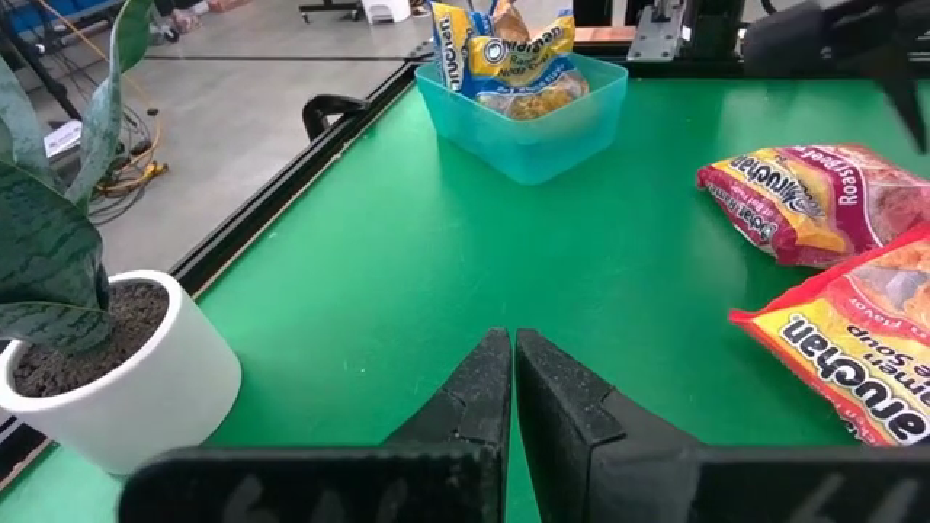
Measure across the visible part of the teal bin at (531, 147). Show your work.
True size ≈ 18.4 cm
Opposite edges: (435, 127), (619, 114)
Size in the image = √((619 - 435)² + (127 - 114)²) = 184 px
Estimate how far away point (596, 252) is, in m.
0.344
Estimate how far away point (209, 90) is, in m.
3.239
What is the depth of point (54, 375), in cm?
23.8
